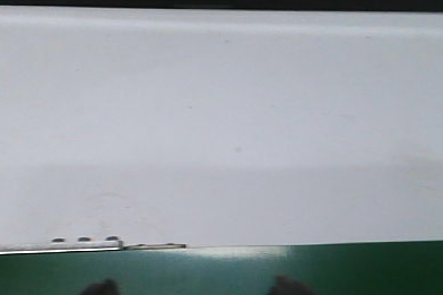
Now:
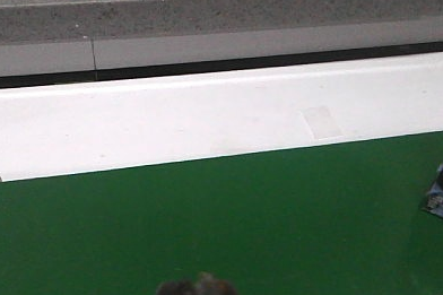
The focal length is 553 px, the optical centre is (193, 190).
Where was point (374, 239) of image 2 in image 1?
out of view
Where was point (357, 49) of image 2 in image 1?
out of view
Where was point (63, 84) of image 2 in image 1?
[186, 10]
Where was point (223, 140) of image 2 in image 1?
[407, 142]
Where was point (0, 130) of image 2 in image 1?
[100, 86]
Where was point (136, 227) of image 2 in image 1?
out of view
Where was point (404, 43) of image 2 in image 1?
out of view
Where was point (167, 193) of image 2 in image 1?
out of view
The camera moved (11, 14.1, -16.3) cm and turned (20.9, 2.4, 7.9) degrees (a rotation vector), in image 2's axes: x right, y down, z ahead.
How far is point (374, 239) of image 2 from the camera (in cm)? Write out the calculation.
Match in image 1: out of view, so can't triangulate
Estimated depth ≈ 39.0 cm
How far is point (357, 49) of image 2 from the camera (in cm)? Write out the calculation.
Match in image 1: out of view, so can't triangulate
Estimated depth ≈ 64.4 cm
